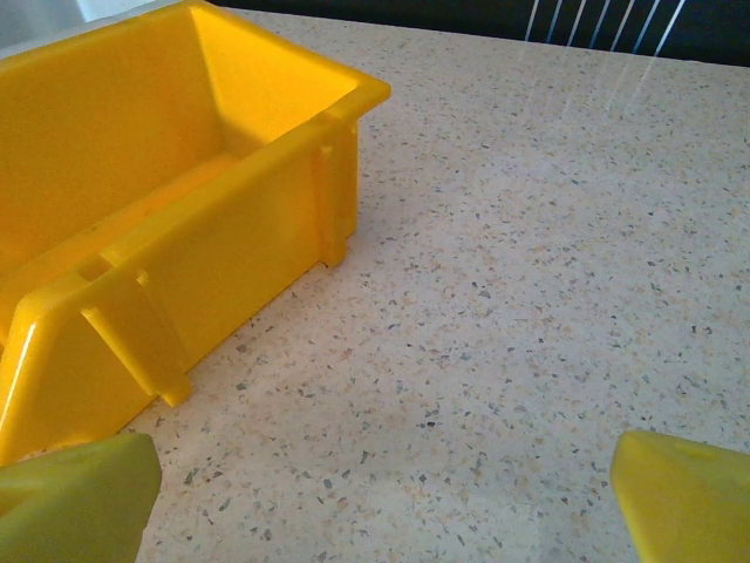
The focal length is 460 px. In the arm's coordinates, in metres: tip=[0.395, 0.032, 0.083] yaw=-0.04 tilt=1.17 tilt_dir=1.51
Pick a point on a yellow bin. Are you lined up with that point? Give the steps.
Yellow bin: pixel (178, 143)
Where the gripper would land if lowered straight down: (370, 538)
Gap right in the image ≈ -0.104 m
Gap up in the image ≈ 0.179 m
Image right, in the arm's axes = (cos(yaw), sin(yaw)) = (cos(-0.04), sin(-0.04)) = (0.999, -0.040)
Image up, in the arm's axes = (-sin(yaw), cos(yaw)) = (0.040, 0.999)
Move = gap right × image right + gap up × image up = -0.104 × (0.999, -0.040) + 0.179 × (0.040, 0.999) = (-0.097, 0.183) m
Goal = tip + move = (0.395, 0.032) + (-0.097, 0.183) = (0.298, 0.215) m
Length of the move = √((-0.097)² + 0.183²) = 0.207 m
Lined up (within 0.02 m)? 0.207 ≥ 0.02, so no
